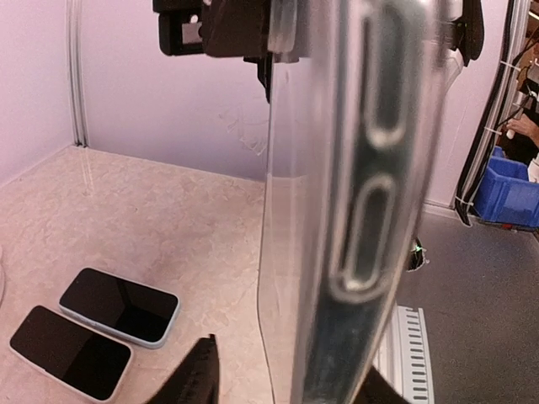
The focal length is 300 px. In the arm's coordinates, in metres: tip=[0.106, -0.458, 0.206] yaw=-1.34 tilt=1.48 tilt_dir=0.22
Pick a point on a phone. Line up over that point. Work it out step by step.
Phone: pixel (136, 311)
Spot straight below the gripper: below the image
Gap right in the image ≈ -0.133 m
Gap up in the image ≈ 0.140 m
Image right, in the arm's axes = (cos(yaw), sin(yaw)) = (cos(-1.34), sin(-1.34)) = (0.229, -0.973)
Image up, in the arm's axes = (-sin(yaw), cos(yaw)) = (0.973, 0.229)
Move = gap right × image right + gap up × image up = -0.133 × (0.229, -0.973) + 0.140 × (0.973, 0.229) = (0.106, 0.161) m
New position = tip + move = (0.106, -0.458) + (0.106, 0.161) = (0.212, -0.297) m
Length of the move = √(0.106² + 0.161²) = 0.193 m
Lined up before the move (within 0.02 m)? 0.193 ≥ 0.02, so no
